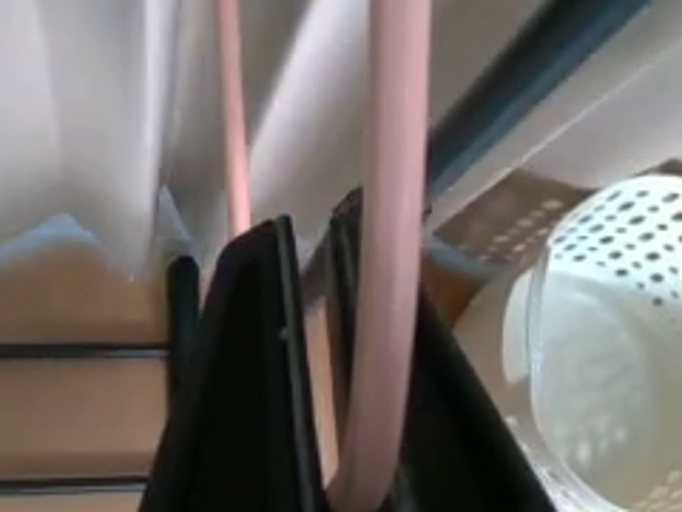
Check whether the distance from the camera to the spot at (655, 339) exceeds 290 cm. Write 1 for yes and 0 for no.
0
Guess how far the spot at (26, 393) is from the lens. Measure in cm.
112.5 cm
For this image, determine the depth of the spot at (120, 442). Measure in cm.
113.9 cm
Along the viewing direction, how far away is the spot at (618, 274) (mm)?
1302 mm
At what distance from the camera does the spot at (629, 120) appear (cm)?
90.5 cm
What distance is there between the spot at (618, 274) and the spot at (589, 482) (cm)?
28.1 cm
